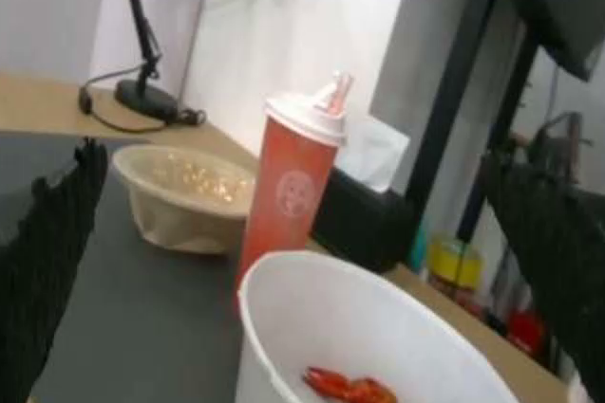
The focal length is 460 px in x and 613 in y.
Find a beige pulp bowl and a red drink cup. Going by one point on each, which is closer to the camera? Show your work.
Beige pulp bowl: at (198, 216), depth: about 52.8 cm
Red drink cup: at (302, 138), depth: about 44.4 cm
Compare the depths: 44.4 < 52.8
Closer: red drink cup
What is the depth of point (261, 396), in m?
0.287
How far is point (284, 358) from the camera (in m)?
0.428
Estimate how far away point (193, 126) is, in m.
1.070
